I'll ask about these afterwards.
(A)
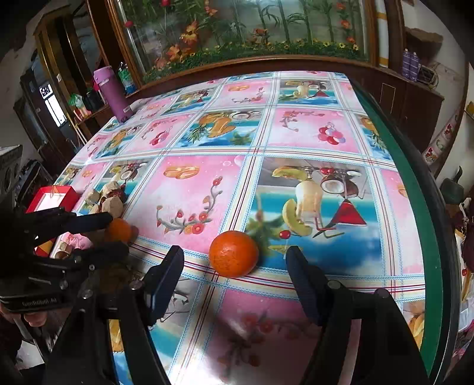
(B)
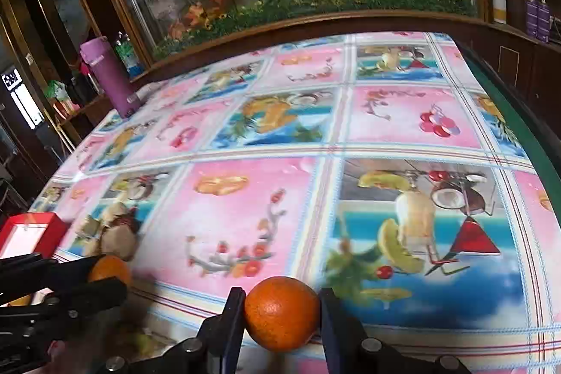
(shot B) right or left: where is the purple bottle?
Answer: left
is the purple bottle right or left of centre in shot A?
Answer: left
